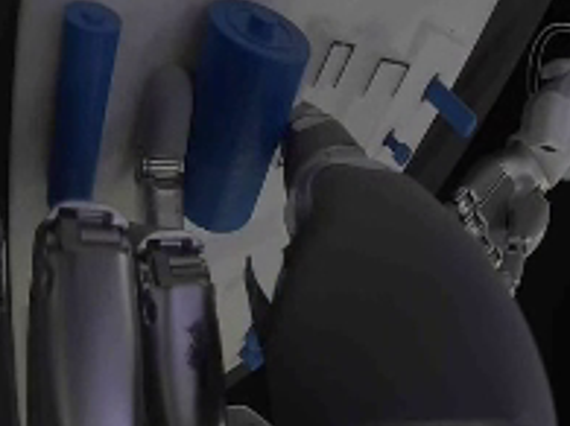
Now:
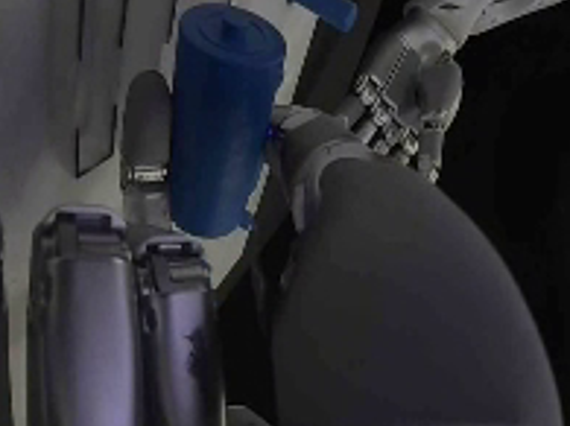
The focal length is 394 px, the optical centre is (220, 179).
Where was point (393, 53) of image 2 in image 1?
[491, 176]
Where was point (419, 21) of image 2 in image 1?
[519, 154]
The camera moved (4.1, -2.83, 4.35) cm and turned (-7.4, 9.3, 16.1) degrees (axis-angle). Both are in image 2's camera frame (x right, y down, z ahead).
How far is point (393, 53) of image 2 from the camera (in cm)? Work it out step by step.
Same point in image 1: (491, 176)
Lens distortion: too large to triangulate
Estimated depth ≈ 37.8 cm
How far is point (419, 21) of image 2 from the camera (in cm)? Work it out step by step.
Same point in image 1: (519, 154)
Lens distortion: too large to triangulate
Estimated depth ≈ 37.3 cm
